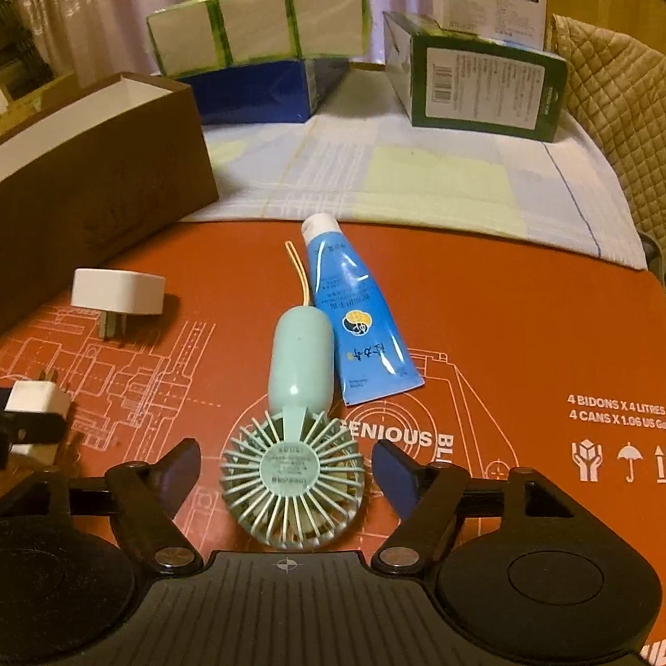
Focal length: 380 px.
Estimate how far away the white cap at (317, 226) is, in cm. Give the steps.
True span ≈ 2.6 cm
Edges: (301, 233), (336, 220)
Span in pixels = sqrt((336 - 301)^2 + (233 - 220)^2) = 37 px
Distance = focal length * true span / span in pixels = 380 * 2.6 / 37 = 26.7 cm
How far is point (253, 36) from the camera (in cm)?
32.0
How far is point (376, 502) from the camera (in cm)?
17.2
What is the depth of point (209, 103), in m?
0.415
